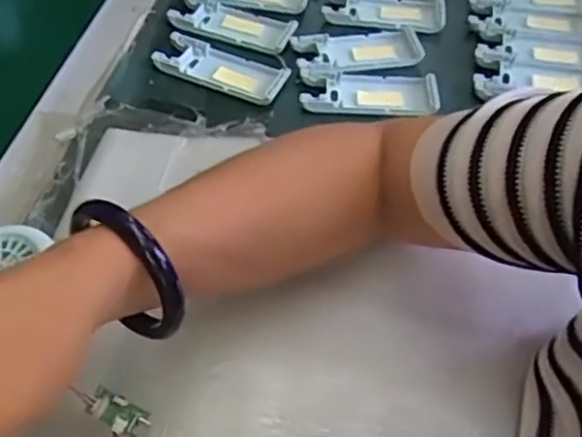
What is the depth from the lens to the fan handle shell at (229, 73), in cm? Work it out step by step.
Edges: (155, 51), (280, 91)
Real span parallel to the image plane ~ 10.4 cm
Span in pixels = sqrt((280 - 155)**2 + (91 - 51)**2) = 131 px
Focal length ~ 650 px
Distance from the camera = focal length * real span / span in pixels = 650 * 10.4 / 131 = 51.6 cm
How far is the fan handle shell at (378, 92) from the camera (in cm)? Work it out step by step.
Edges: (299, 95), (438, 94)
Real span parallel to the image plane ~ 10.8 cm
Span in pixels = sqrt((438 - 299)**2 + (95 - 94)**2) = 139 px
Distance from the camera = focal length * real span / span in pixels = 650 * 10.8 / 139 = 50.5 cm
